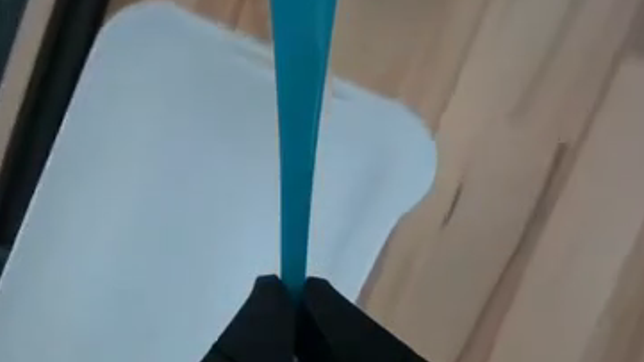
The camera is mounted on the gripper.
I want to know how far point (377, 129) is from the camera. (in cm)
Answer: 22.2 cm
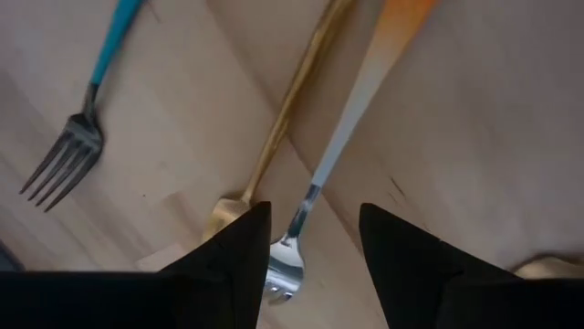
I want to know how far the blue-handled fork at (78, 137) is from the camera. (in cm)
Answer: 15.3 cm
